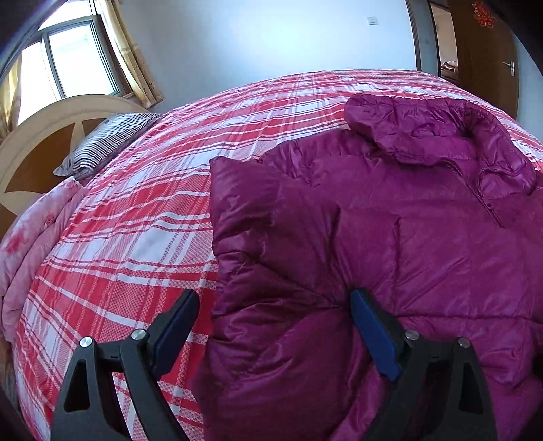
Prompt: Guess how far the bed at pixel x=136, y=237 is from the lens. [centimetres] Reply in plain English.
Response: From the lens, the bed at pixel x=136, y=237 is about 19.6 centimetres away.

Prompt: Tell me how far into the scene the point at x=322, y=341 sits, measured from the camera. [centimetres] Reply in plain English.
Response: Seen from the camera, the point at x=322, y=341 lies at a depth of 8.7 centimetres.

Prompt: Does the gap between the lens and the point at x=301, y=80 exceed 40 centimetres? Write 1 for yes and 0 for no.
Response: 1

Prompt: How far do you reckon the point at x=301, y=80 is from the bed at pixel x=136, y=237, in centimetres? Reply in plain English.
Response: The Euclidean distance from the point at x=301, y=80 to the bed at pixel x=136, y=237 measures 83.6 centimetres.

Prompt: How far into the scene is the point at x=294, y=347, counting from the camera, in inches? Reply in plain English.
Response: Measured from the camera, the point at x=294, y=347 is 3.4 inches away.

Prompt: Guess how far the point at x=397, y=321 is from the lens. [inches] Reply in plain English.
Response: The distance from the camera to the point at x=397, y=321 is 2.8 inches.

